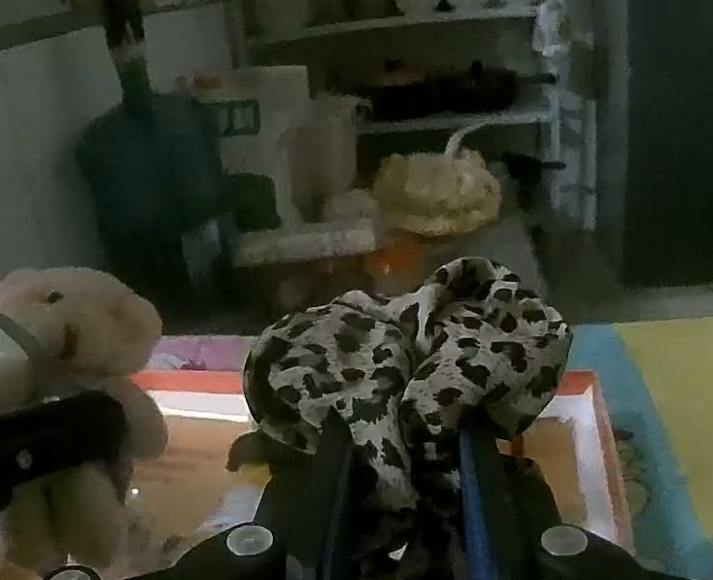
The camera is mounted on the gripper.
Of the point at (502, 44) and the point at (237, 332), the one nearer the lens is the point at (237, 332).
The point at (104, 180) lies at roughly 100 cm from the camera.
Taking the point at (669, 405) as the reference, the point at (475, 60) is farther away by 169 cm.
The depth of the point at (67, 87) is 97 cm.
The camera is separated from the point at (99, 446) by 16 cm.
